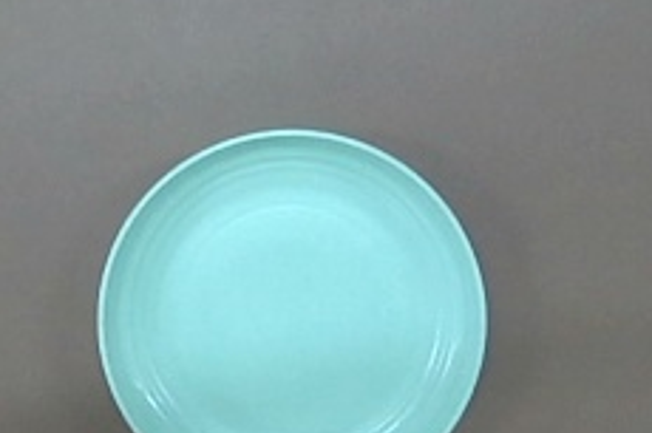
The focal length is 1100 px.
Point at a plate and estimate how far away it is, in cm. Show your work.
Location: (290, 295)
Edge pixels: (100, 321), (486, 321)
Size in the image = 486 - 100 = 386 px
Physical size ~ 19.6 cm
Distance from the camera = focal length * physical size / size in the image = 1100 * 19.6 / 386 = 55.9 cm
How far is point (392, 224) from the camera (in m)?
0.570
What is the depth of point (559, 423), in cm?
58.7
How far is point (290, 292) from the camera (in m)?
0.577
